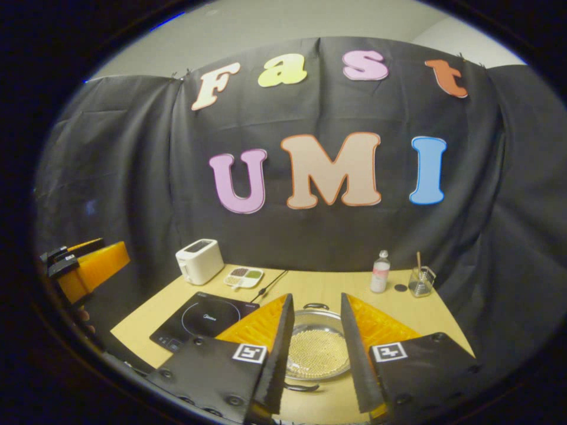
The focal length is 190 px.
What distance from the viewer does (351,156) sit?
635 millimetres

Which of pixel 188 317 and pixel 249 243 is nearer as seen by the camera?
pixel 188 317

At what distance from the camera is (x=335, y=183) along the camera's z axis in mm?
683

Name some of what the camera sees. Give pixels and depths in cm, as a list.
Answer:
- pot (316, 354): 35.5 cm
- divided dish (243, 275): 78.4 cm
- toaster (198, 260): 71.0 cm
- wooden counter (446, 321): 32.4 cm
- bottle (379, 273): 58.1 cm
- cooktop (204, 319): 45.7 cm

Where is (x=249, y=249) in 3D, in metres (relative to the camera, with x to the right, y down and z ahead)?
(-0.164, 0.198, 0.871)

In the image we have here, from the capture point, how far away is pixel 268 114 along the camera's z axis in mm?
672

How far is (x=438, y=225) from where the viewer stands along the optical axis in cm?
59.4

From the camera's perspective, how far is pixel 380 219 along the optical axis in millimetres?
675

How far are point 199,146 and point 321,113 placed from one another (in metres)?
0.528

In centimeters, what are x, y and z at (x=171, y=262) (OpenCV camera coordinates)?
(-62.6, 29.8, 87.5)

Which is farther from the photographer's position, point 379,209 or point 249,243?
point 249,243

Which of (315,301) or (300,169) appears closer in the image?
(315,301)

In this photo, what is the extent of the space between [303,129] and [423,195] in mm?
554

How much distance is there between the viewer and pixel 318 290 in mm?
678

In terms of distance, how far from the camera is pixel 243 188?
0.789 metres

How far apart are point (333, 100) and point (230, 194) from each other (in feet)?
1.976

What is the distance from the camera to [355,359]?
56mm

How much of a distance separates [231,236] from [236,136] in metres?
0.503
